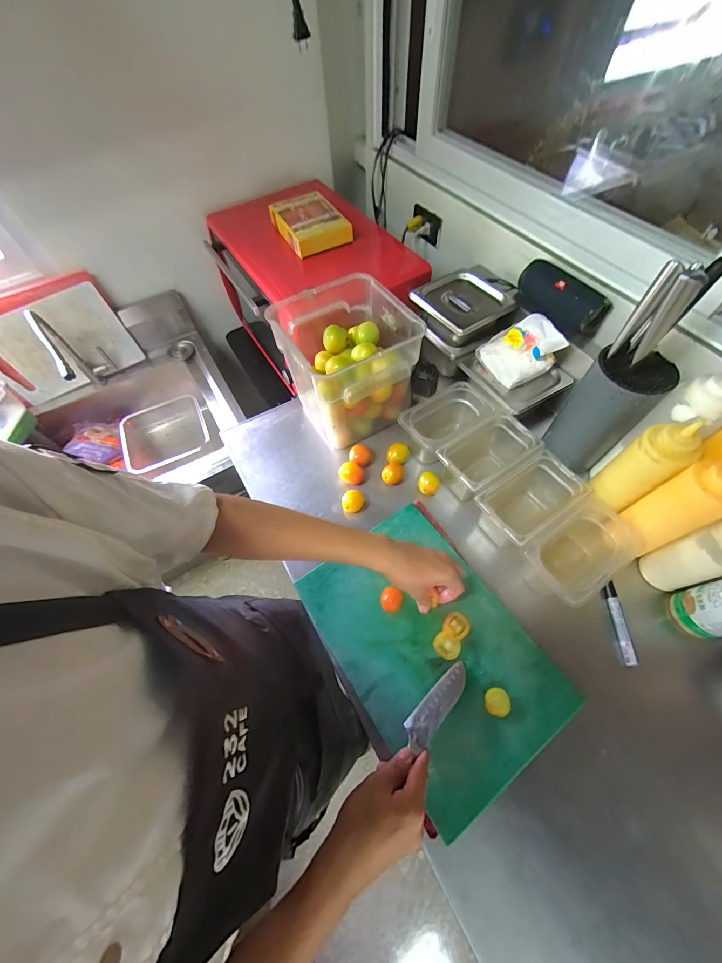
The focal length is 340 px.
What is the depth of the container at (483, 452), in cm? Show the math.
Endpoints: (444, 481), (523, 426)
Physical size ≈ 18.5 cm
Size in pixels = √((523 − 444)² + (481 − 426)²) = 96 px
Distance = focal length × physical size / size in pixels = 340 × 18.5 / 96 = 65.5 cm
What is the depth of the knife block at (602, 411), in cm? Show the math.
Endpoints: (554, 455), (659, 352)
Physical size ≈ 25.7 cm
Size in pixels = √((659 − 554)² + (455 − 352)²) = 147 px
Distance = focal length × physical size / size in pixels = 340 × 25.7 / 147 = 59.4 cm
